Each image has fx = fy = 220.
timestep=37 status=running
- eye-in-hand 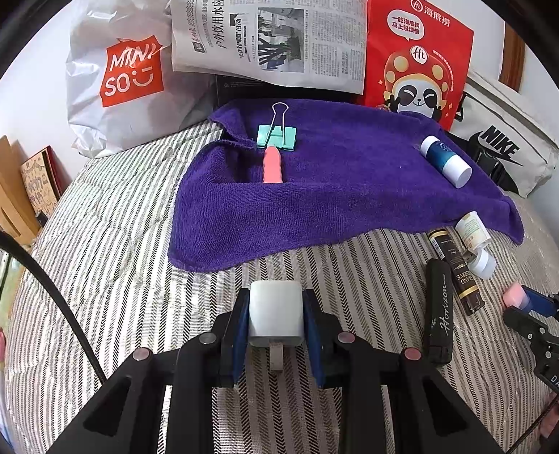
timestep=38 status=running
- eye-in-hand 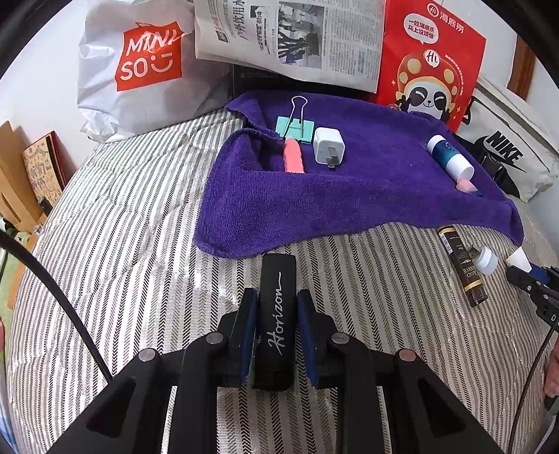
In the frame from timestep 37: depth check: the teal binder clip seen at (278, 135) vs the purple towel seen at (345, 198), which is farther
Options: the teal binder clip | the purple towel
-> the teal binder clip
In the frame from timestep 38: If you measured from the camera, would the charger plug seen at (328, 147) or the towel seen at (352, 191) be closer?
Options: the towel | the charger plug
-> the towel
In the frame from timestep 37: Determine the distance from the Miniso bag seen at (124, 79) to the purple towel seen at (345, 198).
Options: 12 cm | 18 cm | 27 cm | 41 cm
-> 27 cm
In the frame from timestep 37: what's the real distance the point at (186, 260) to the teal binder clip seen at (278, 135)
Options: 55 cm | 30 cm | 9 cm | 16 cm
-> 16 cm
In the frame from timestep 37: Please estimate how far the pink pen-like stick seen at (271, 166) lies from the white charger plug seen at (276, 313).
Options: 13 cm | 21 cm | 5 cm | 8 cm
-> 13 cm
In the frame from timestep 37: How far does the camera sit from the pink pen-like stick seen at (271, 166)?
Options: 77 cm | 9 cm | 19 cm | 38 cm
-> 19 cm
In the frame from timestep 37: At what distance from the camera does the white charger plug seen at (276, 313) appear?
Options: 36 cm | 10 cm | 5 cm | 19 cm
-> 10 cm
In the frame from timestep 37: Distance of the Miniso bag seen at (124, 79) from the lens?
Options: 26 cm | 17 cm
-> 17 cm
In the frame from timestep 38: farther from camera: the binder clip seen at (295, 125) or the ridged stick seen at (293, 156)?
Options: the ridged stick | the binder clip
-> the binder clip
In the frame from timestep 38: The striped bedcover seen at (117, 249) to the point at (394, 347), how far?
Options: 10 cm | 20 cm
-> 20 cm
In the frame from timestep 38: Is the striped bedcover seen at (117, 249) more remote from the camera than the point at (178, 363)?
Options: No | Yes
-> Yes
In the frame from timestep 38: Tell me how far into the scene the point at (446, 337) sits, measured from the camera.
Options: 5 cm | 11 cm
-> 11 cm
